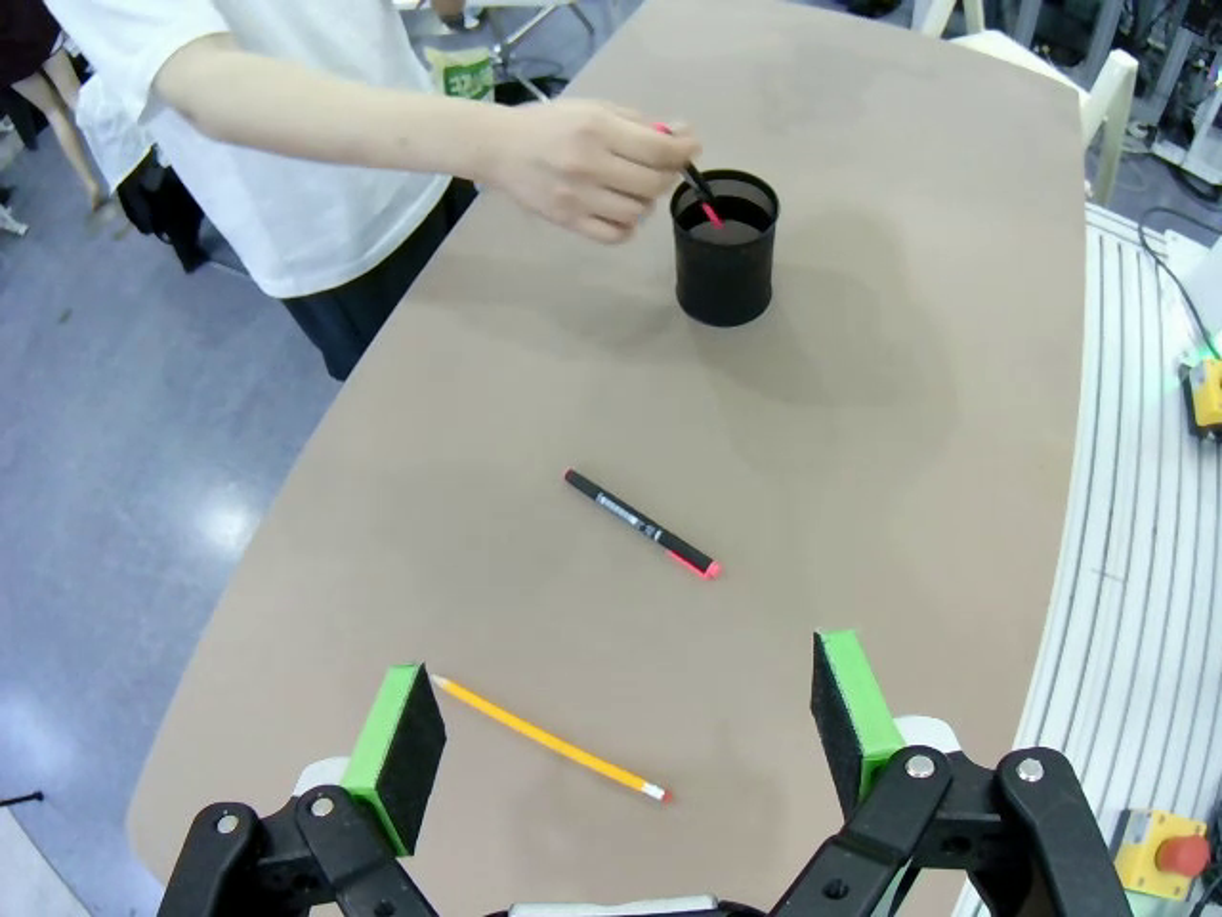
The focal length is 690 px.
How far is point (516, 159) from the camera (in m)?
0.41
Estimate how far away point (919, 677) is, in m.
0.42
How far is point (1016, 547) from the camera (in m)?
0.45
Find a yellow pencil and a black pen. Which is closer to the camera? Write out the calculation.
Yellow pencil: pixel (583, 755), depth ≈ 42.8 cm
Black pen: pixel (690, 554), depth ≈ 47.6 cm
Depths: 42.8 < 47.6
Closer: yellow pencil
